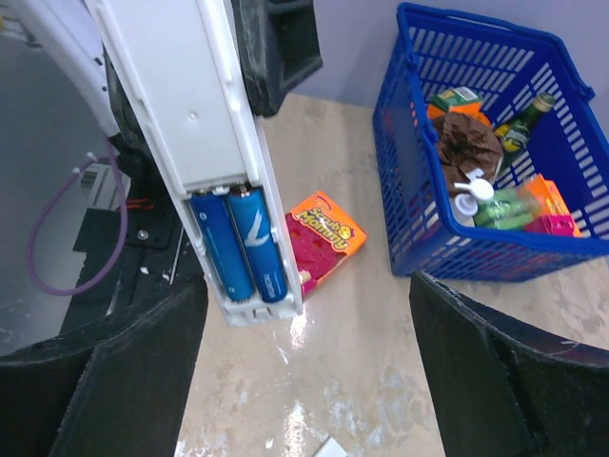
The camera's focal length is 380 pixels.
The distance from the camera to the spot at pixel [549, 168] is 58 cm.
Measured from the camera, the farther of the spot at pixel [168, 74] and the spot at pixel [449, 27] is the spot at pixel [449, 27].
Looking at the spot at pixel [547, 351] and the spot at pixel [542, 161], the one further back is the spot at pixel [542, 161].
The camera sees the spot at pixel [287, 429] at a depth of 44 cm.
